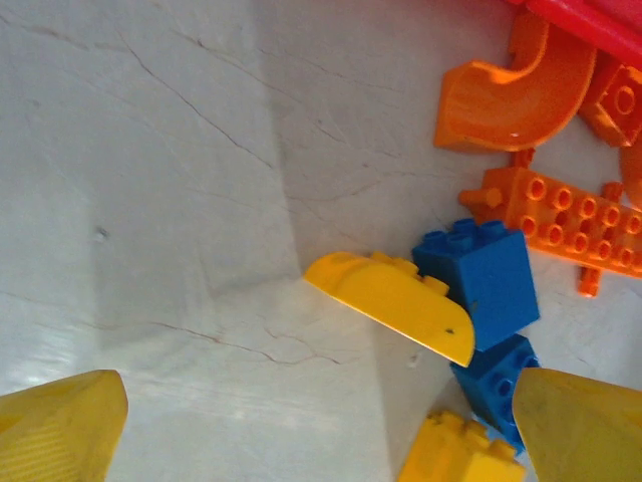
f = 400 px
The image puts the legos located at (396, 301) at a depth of thirteen centimetres.
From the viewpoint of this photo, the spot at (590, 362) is twenty-two centimetres away.
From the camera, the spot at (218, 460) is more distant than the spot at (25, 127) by three centimetres.
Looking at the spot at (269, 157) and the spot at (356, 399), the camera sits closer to the spot at (269, 157).
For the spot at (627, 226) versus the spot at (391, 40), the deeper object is the spot at (627, 226).
